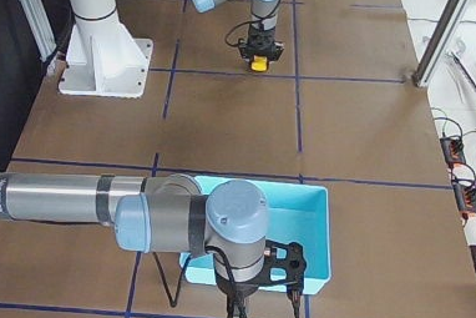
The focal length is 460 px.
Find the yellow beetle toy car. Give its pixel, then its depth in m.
(259, 62), 1.458 m
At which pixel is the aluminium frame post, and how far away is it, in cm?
(454, 21), 124.5 cm
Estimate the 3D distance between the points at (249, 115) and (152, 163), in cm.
33.2
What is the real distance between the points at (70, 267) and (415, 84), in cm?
115.0
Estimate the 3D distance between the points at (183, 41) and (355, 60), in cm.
57.8
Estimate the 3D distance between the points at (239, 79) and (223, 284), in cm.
92.0
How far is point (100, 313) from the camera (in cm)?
102.4
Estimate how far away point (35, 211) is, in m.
0.72
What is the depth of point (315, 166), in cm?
126.3
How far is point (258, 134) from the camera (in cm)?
132.7
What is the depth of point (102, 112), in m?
1.37
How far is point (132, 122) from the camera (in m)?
1.35
